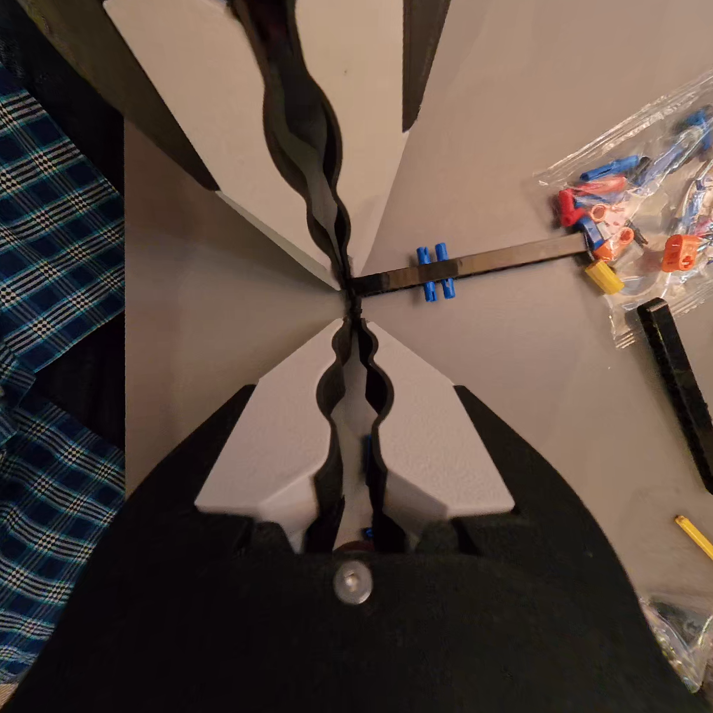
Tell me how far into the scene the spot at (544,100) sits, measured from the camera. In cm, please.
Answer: 14.4 centimetres
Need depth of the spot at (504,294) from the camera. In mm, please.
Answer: 154 millimetres
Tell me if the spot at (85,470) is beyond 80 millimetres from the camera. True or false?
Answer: true
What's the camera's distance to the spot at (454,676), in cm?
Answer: 4.2 centimetres
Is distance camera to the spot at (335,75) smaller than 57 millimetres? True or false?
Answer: false
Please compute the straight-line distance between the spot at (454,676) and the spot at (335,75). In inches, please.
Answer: 4.6 inches
